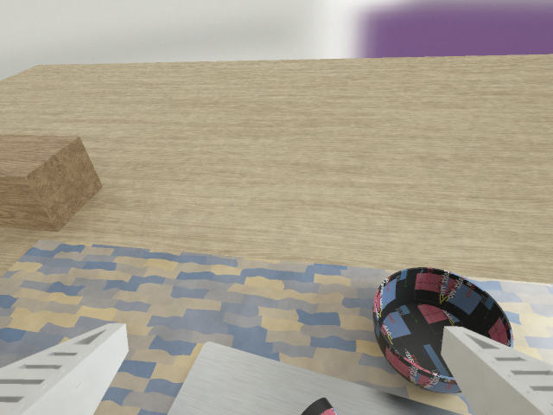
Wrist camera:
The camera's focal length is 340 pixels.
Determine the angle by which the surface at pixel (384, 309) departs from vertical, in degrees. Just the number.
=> 21
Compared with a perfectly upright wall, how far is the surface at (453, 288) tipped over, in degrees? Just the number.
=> 9
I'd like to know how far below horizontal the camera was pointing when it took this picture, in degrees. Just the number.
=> 38
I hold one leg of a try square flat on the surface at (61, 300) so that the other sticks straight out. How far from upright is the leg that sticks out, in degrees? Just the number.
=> 0
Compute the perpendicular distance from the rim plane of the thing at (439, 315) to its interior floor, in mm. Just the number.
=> 70
